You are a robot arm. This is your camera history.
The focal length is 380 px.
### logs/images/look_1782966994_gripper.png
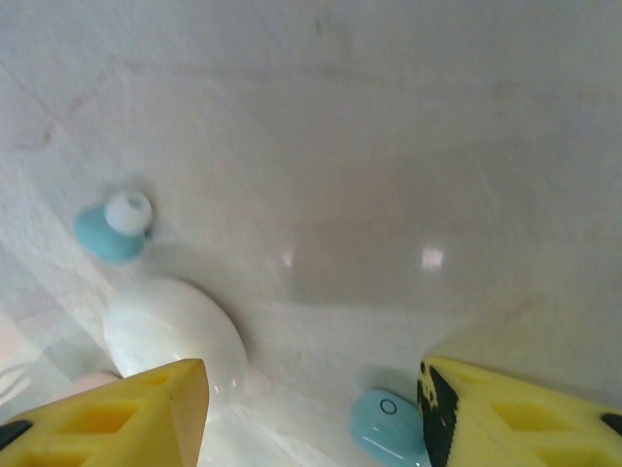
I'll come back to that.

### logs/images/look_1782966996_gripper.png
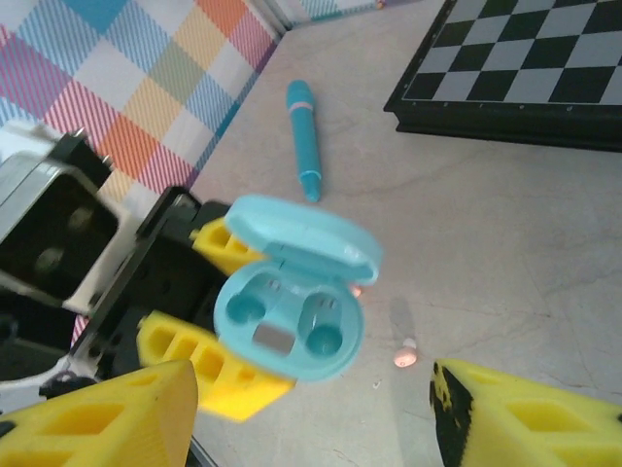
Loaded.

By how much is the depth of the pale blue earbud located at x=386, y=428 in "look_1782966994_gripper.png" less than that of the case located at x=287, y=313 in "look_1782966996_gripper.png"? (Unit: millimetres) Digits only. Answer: 46
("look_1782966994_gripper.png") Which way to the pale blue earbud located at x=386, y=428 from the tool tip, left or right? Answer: right
